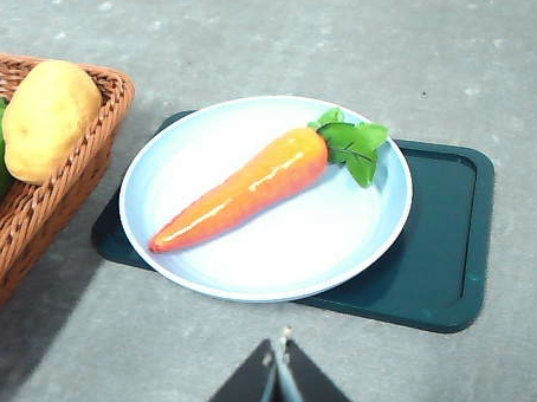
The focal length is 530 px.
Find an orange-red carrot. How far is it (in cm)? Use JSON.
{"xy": [295, 160], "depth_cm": 36.0}
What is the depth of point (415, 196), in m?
0.382
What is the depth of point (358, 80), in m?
0.482
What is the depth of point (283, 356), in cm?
11.7
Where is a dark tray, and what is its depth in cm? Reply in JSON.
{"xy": [426, 284], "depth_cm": 33.4}
